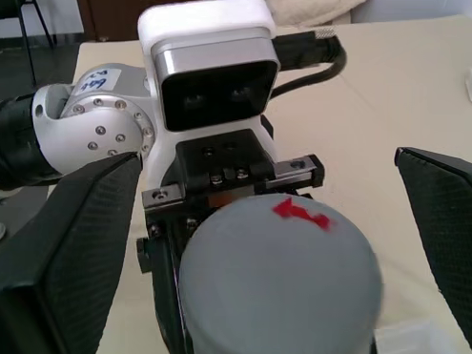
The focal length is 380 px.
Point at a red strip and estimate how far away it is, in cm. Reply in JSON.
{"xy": [286, 209], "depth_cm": 9.2}
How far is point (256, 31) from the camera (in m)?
0.129
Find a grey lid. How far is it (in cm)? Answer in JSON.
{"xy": [277, 285], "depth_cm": 7.6}
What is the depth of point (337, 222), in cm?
9.1
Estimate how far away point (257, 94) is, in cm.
14.5
